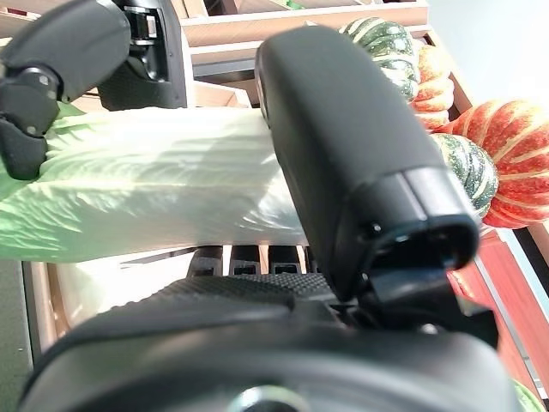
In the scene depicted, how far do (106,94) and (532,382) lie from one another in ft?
2.915

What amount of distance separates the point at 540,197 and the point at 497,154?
92 mm

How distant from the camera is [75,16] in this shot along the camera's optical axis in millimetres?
147

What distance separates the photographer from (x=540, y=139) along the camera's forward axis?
1.283 ft

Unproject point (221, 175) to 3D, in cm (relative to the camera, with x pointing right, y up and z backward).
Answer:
(-2.2, 1.1, -11.4)

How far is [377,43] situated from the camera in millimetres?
425

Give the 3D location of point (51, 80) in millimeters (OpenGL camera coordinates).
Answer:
(-120, 66, -142)

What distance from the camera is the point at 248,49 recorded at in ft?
1.738

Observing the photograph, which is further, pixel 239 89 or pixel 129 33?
pixel 239 89

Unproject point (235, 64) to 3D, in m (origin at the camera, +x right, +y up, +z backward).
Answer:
(-0.073, 0.282, -0.541)

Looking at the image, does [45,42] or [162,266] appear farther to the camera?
[162,266]

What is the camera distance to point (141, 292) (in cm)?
42.1

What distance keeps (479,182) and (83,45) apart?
1.524ft

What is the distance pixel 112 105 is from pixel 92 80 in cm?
7.3

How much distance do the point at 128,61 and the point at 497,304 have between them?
0.792 meters

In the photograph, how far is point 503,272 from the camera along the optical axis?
56.4 cm

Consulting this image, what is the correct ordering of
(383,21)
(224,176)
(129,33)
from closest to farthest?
(224,176)
(129,33)
(383,21)

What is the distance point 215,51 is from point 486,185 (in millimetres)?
515

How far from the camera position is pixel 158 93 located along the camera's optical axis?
207 mm

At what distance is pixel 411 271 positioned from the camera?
60mm

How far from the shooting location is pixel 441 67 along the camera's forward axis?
503 millimetres

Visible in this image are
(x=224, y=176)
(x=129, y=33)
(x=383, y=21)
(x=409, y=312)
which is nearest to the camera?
(x=409, y=312)

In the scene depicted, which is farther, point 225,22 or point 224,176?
point 225,22
